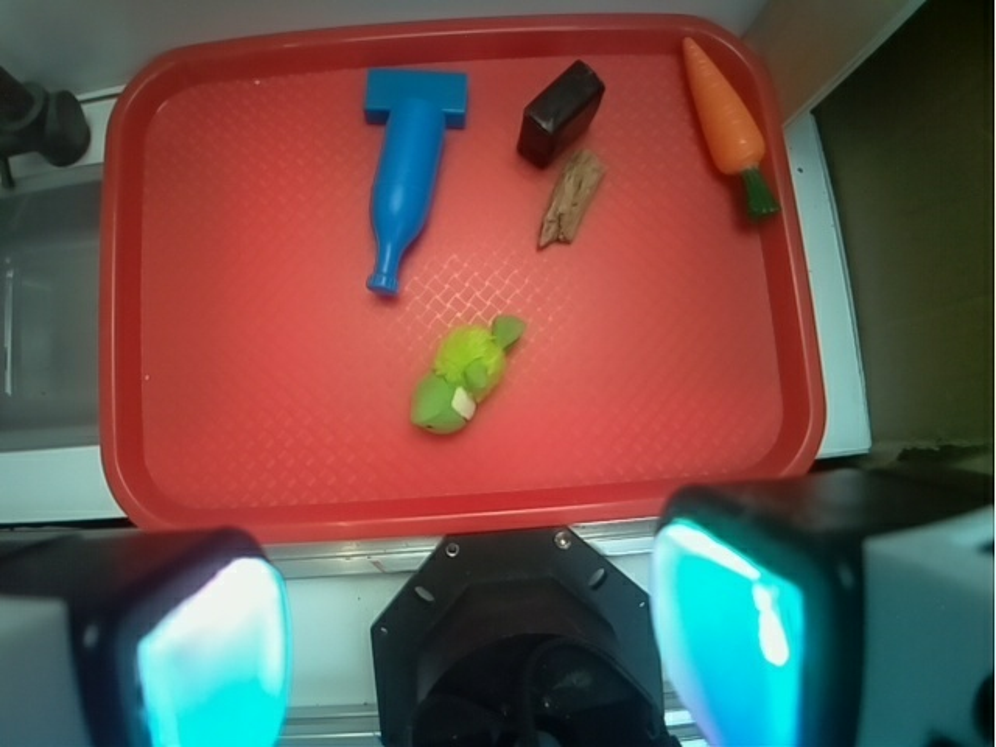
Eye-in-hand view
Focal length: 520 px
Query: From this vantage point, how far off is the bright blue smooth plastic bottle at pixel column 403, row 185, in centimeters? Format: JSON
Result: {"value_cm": 27.9}
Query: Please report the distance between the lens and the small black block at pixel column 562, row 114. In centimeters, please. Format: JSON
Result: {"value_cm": 26.5}
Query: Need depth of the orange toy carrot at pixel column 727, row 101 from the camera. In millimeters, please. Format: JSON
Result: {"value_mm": 290}
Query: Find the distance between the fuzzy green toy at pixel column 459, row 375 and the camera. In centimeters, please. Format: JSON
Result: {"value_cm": 26.2}
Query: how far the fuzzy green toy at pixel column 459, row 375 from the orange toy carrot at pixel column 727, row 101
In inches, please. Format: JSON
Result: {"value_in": 8.9}
